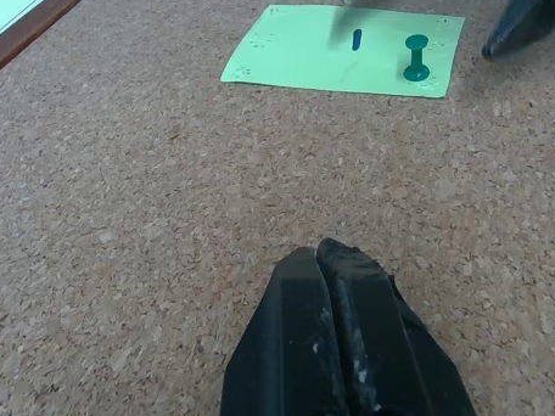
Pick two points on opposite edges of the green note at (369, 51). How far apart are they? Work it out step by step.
Physical span: about 7.5 cm
Edge pixels: (243, 41), (453, 58)
Apparent span = sqrt((453 - 243)^2 + (58 - 41)^2) = 211 px
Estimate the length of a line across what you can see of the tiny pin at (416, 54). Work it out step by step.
Physical span: about 1.4 cm
Edge pixels: (416, 34), (416, 80)
Apparent span = 80 - 34 = 46 px
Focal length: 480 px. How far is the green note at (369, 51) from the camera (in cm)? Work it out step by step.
Depth = focal length * physical span / apparent span = 480 * 7.5 / 211 = 17.1 cm
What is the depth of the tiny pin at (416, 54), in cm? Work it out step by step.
Depth = focal length * physical span / apparent span = 480 * 1.4 / 46 = 14.6 cm
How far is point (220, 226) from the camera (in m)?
0.121
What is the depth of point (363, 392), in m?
0.059
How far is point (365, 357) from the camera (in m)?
0.063
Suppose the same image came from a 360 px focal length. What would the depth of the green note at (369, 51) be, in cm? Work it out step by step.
Depth = focal length * physical span / apparent span = 360 * 7.5 / 211 = 12.8 cm
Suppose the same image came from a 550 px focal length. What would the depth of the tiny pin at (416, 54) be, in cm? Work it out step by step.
Depth = focal length * physical span / apparent span = 550 * 1.4 / 46 = 16.7 cm
